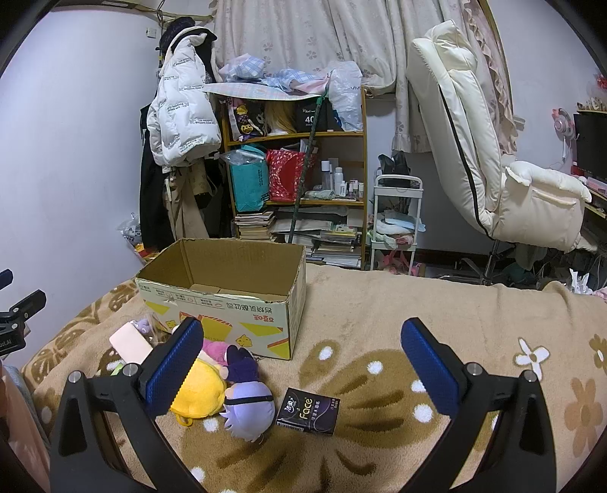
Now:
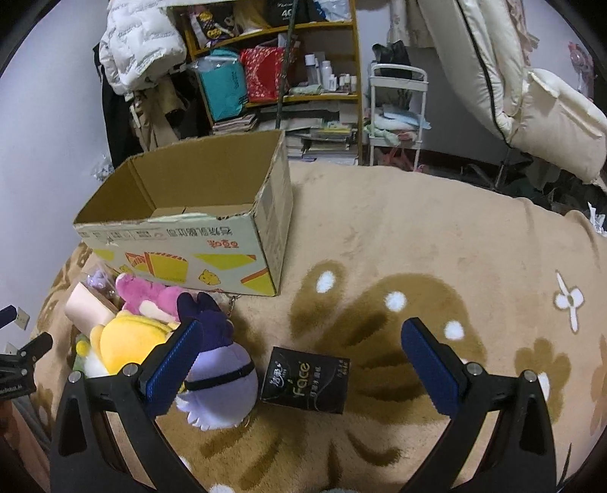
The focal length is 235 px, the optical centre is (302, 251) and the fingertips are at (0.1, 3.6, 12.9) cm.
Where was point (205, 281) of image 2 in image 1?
[240, 343]
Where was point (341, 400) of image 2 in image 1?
[332, 425]
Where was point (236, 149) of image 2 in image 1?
[270, 254]
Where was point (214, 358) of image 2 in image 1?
[250, 387]
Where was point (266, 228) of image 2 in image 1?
[291, 312]
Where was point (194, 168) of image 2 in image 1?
[235, 261]
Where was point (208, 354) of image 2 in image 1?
[245, 384]
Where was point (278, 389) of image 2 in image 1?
[289, 413]
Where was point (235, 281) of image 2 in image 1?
[263, 345]
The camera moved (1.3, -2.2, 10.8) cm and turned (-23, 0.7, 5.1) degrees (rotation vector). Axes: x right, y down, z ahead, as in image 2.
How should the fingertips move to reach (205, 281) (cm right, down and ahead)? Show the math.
In image 1: (240, 343)
Lens distortion: too large to triangulate
Depth ≈ 22.0 cm
Right of the camera ≈ -9.7 cm
Down from the camera ≈ 3.0 cm
Offset = (right, down, depth) − fingertips = (-9.7, 3.0, 22.0) − (0.1, 3.6, 12.9) = (-9.8, -0.6, 9.1) cm
Between the fingers? no
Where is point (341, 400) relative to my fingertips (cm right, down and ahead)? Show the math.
In image 1: (332, 425)
Lens distortion: too large to triangulate
Depth ≈ 14.8 cm
Right of the camera ≈ 2.9 cm
Down from the camera ≈ 11.2 cm
Offset = (right, down, depth) − fingertips = (2.9, 11.2, 14.8) − (0.1, 3.6, 12.9) = (2.8, 7.6, 1.9) cm
Between the fingers? no
